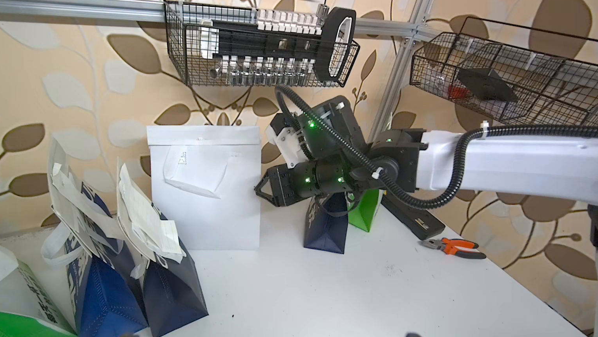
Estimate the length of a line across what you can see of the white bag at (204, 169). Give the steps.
Real span ~ 25.6 cm
Edges: (204, 126), (204, 249)
Span in pixels = 249 - 126 = 123 px
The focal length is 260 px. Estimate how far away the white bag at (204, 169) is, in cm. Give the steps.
Distance from the camera = focal length * real span / span in pixels = 260 * 25.6 / 123 = 54.1 cm
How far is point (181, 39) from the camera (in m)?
0.47
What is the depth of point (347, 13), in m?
0.52
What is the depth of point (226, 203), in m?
0.58
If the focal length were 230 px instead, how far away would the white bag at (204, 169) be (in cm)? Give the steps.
Distance from the camera = focal length * real span / span in pixels = 230 * 25.6 / 123 = 47.9 cm
